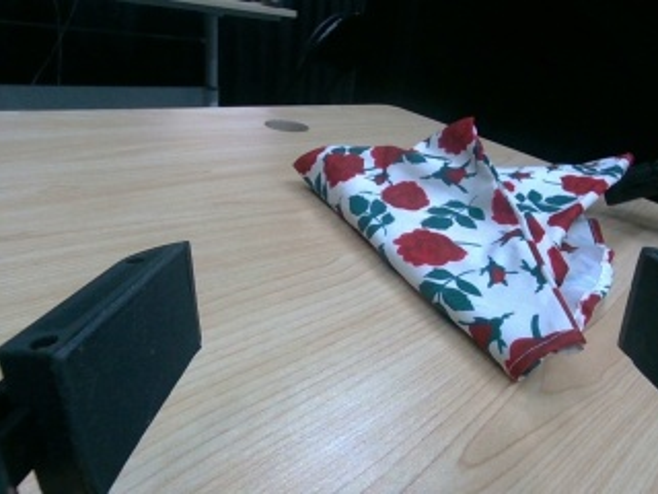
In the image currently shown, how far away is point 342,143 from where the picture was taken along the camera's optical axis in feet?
1.562

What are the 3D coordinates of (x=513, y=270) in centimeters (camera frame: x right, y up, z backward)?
(9.3, -1.2, -21.8)

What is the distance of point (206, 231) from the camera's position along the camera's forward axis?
273mm

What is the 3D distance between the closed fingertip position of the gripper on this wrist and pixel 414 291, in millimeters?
132

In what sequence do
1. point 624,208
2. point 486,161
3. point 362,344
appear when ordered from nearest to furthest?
point 362,344 < point 486,161 < point 624,208

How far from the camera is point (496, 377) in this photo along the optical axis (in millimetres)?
186

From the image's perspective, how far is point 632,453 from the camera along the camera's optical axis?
0.514ft

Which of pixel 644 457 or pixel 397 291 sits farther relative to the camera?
pixel 397 291

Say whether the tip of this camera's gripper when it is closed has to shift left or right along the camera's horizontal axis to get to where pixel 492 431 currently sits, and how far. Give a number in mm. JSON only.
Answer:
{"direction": "right", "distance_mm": 41}

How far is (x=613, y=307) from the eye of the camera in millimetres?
245

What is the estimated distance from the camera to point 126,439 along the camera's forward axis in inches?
2.77

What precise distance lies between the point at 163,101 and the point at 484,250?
183.1cm

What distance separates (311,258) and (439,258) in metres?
0.072

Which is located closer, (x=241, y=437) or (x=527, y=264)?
(x=241, y=437)

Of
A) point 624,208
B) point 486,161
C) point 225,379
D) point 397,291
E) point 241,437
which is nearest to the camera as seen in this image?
point 241,437

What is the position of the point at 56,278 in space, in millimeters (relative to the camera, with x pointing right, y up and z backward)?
(-125, -15, -217)

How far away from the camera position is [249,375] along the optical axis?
176 mm

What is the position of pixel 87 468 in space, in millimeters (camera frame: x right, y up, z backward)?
(-32, -29, -61)

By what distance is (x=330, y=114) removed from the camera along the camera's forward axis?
590 mm

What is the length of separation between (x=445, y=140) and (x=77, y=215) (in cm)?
23.6

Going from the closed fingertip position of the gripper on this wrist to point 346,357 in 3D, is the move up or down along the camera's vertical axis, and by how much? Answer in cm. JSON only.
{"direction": "down", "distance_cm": 3.9}

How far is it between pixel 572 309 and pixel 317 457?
169 millimetres

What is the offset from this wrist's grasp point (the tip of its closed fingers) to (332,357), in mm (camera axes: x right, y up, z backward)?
(-18, -39, -77)

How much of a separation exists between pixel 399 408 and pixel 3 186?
0.280 m

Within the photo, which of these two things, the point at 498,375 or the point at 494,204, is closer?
the point at 498,375

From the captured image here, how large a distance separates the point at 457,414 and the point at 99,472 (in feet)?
0.444

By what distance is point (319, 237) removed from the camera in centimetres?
28.2
